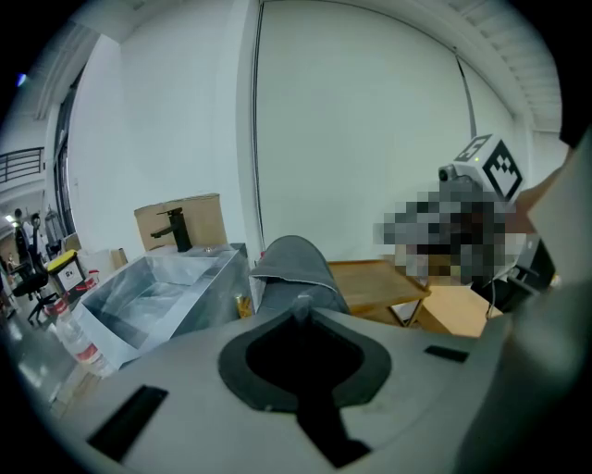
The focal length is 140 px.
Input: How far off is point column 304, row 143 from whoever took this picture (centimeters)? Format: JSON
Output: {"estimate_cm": 60.3}
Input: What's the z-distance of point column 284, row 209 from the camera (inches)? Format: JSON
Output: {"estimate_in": 27.6}
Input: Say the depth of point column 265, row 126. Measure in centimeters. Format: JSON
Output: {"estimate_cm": 56.4}
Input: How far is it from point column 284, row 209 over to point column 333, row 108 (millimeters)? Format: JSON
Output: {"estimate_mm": 584}
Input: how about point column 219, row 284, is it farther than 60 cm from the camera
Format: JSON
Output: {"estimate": false}
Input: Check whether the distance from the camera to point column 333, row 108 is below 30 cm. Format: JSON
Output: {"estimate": false}
